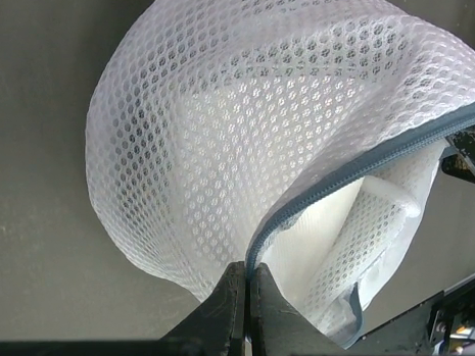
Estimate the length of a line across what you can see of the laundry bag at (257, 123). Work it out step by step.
Actual size: about 17.5 cm
Opposite edges: (129, 29), (412, 236)
Apparent size = sqrt((412 - 129)^2 + (236 - 29)^2) = 351 px
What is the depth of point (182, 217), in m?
0.152
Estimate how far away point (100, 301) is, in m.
0.230
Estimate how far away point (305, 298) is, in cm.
20.9
